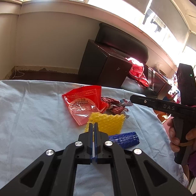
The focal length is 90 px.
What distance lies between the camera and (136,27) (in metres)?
0.91

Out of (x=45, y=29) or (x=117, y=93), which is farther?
(x=45, y=29)

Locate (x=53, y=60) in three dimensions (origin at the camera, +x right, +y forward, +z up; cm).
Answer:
(-57.6, 105.2, 49.6)

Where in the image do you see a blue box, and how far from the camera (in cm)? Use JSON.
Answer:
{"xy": [124, 138], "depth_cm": 12.5}

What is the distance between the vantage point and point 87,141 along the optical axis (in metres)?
0.08

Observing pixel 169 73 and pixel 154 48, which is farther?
pixel 169 73

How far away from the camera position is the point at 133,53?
1037 mm

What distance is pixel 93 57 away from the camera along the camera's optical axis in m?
0.71

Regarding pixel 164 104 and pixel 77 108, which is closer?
pixel 164 104

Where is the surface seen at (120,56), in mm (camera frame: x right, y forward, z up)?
(155, 586, 285)

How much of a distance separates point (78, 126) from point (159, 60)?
204.0 centimetres

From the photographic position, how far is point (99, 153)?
0.07 meters

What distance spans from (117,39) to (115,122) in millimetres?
1055

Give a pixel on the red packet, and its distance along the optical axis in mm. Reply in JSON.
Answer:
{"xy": [83, 105], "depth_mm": 200}

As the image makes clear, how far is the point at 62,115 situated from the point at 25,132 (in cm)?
8.4

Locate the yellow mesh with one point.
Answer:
(109, 122)

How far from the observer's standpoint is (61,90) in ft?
0.71

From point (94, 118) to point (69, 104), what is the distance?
84 mm

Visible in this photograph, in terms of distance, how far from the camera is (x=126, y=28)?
920 millimetres

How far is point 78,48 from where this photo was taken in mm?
1032
